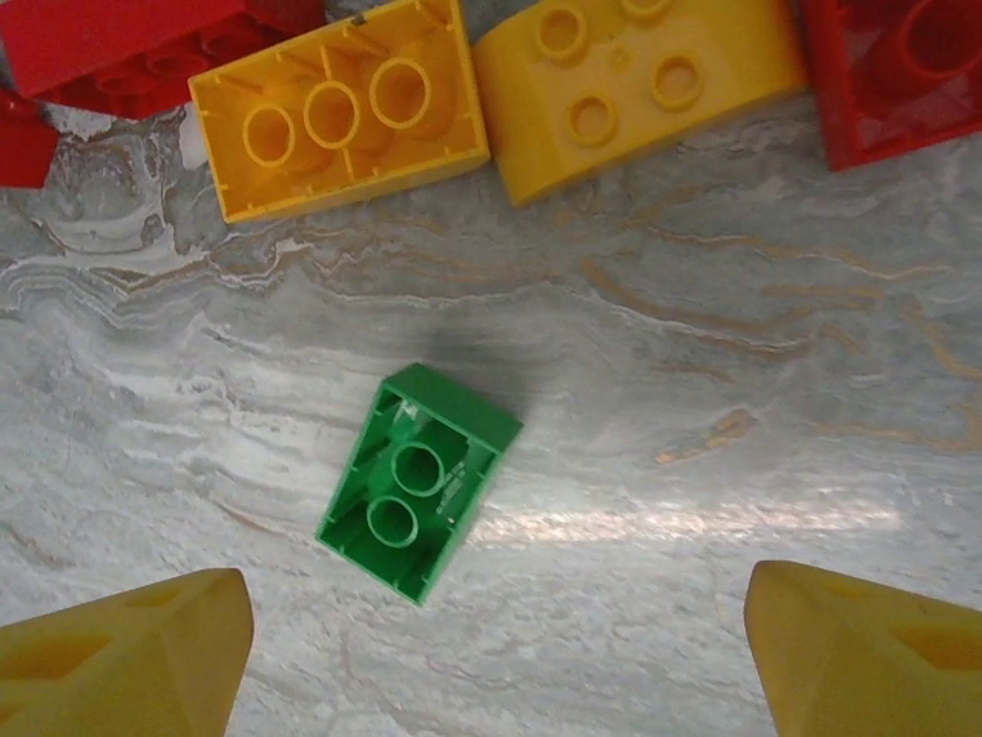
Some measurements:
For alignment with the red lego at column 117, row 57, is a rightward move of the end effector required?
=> no
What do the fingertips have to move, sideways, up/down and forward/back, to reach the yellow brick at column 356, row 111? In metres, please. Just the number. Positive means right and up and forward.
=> (-0.028, 0.068, 0.063)
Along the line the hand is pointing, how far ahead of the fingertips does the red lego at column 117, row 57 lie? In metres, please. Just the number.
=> 0.072
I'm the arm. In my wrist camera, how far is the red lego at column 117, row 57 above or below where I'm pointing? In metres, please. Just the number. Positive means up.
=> 0.078
